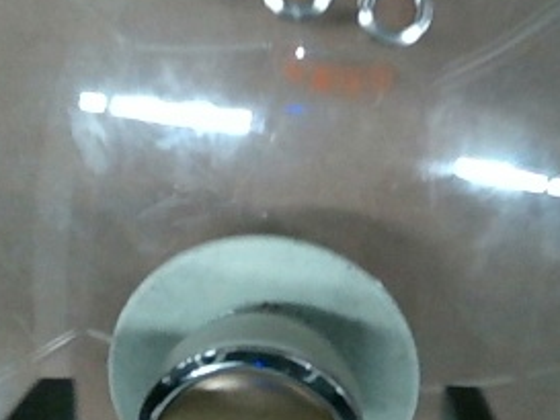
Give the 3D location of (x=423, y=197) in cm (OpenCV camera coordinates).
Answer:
(3.6, -0.3, 20.0)

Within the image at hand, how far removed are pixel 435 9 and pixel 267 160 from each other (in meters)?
0.055

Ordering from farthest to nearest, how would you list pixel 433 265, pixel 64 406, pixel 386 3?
pixel 433 265
pixel 386 3
pixel 64 406

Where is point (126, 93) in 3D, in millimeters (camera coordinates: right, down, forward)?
(-38, -29, 195)

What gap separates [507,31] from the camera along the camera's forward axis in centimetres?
18.5

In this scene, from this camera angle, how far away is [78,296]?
21.5 cm

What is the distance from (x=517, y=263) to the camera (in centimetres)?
20.5

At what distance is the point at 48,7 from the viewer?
0.190m

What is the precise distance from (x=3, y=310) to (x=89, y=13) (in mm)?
84

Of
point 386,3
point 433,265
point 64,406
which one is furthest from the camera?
point 433,265

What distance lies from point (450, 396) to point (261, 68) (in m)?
0.088

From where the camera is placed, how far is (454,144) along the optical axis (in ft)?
0.640

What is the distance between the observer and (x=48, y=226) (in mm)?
209

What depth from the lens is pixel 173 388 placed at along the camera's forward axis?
15.2 cm

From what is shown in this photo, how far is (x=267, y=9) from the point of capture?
0.187m

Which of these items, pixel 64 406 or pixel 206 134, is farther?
pixel 206 134

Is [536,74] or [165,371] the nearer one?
[165,371]

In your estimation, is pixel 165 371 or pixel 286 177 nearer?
pixel 165 371

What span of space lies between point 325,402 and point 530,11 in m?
0.103

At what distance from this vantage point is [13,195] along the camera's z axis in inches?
8.15

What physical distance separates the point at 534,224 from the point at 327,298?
0.066m

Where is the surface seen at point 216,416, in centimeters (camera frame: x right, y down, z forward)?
(-1.2, 3.8, 15.2)

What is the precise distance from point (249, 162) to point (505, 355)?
0.086 metres
